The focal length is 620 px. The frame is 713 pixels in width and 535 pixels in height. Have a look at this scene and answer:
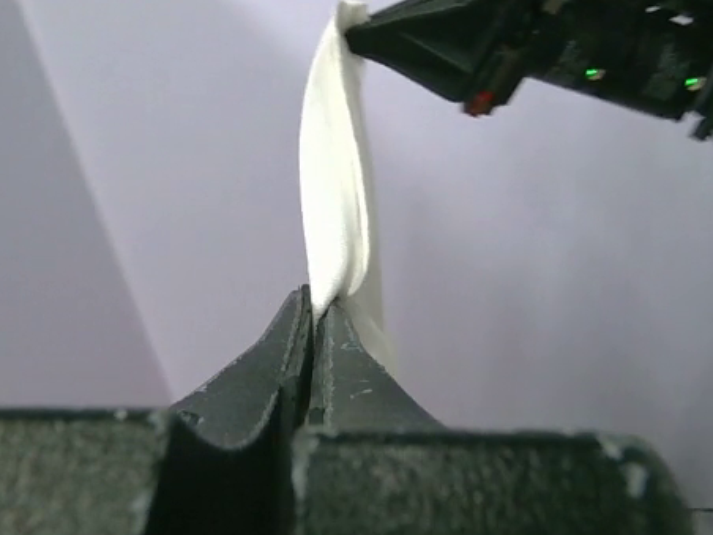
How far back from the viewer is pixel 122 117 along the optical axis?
83.9 centimetres

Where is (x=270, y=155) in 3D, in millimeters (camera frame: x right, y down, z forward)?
(-113, -147, 800)

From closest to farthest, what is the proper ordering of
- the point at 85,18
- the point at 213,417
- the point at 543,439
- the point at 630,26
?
the point at 543,439 < the point at 213,417 < the point at 630,26 < the point at 85,18

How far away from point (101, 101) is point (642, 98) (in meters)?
0.72

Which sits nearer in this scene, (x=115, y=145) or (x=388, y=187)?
(x=388, y=187)

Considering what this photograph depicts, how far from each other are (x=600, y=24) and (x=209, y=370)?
2.703ft

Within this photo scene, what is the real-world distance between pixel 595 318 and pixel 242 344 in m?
0.51

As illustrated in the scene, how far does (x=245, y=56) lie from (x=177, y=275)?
0.36 meters

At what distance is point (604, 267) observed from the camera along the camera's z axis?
0.73 meters

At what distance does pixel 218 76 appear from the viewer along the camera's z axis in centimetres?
77.3

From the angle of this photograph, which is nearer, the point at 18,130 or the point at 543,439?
the point at 543,439

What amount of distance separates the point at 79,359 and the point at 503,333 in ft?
1.87

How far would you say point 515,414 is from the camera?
85.6 centimetres

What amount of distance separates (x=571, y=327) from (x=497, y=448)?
78.7cm

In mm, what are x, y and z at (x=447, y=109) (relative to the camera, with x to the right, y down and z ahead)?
(103, -181, 701)

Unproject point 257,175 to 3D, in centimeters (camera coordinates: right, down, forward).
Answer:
(-13.2, -12.3, 82.0)

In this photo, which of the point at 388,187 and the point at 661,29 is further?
the point at 388,187

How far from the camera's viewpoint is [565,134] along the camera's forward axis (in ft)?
2.21

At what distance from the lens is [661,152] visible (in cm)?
64.9

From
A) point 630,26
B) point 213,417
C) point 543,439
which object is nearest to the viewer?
point 543,439

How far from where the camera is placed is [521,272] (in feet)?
2.50

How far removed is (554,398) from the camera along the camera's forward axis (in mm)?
826

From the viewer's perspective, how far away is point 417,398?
89.6 cm
